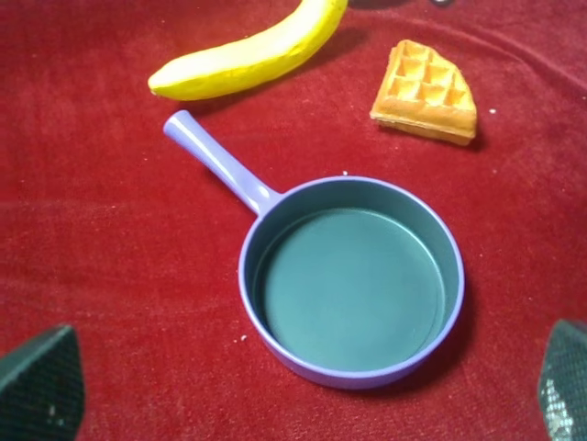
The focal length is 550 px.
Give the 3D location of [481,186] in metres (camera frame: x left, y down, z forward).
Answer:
(-0.140, -0.028, 0.430)

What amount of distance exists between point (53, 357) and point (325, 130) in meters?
0.39

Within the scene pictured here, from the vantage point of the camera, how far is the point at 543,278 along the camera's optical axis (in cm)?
38.8

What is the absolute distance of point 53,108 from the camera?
488 millimetres

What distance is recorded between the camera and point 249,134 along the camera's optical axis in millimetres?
466

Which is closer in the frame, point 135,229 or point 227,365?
point 227,365

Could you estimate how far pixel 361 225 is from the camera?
411 millimetres

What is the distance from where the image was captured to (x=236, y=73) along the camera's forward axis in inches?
18.39

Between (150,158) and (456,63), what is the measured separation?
0.918 ft

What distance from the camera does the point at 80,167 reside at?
0.45 metres

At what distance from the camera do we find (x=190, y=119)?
1.314 feet

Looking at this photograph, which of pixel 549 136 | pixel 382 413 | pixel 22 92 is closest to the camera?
pixel 382 413

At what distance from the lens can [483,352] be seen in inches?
14.24

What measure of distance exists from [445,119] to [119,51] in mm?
306

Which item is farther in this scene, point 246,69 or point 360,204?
point 246,69

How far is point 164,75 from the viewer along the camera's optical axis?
0.45 meters

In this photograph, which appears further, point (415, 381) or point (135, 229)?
point (135, 229)

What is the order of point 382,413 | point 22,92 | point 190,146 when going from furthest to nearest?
point 22,92, point 190,146, point 382,413

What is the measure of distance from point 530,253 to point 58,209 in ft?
1.16

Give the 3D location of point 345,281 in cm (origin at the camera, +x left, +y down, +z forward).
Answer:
(-3.3, 4.0, 38.7)

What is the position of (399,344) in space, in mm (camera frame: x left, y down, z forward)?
(-65, 77, 360)

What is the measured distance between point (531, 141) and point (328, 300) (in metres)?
0.22

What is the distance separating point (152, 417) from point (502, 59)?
410 millimetres
